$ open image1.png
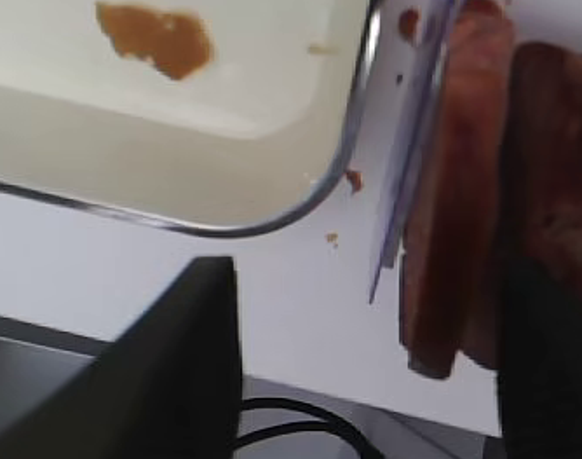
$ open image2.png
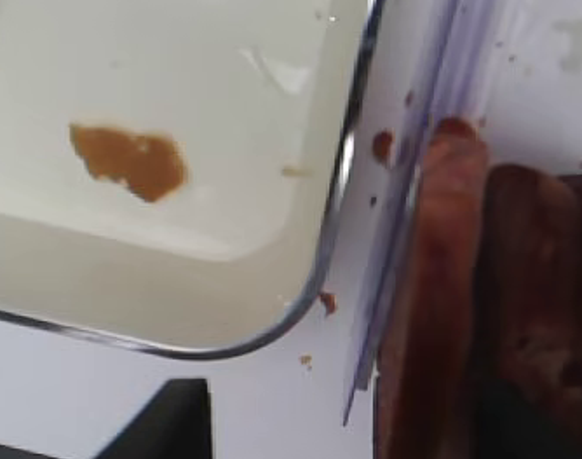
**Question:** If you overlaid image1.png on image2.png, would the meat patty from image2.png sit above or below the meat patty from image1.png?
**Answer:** below

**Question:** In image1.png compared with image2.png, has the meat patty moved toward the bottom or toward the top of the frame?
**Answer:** toward the top

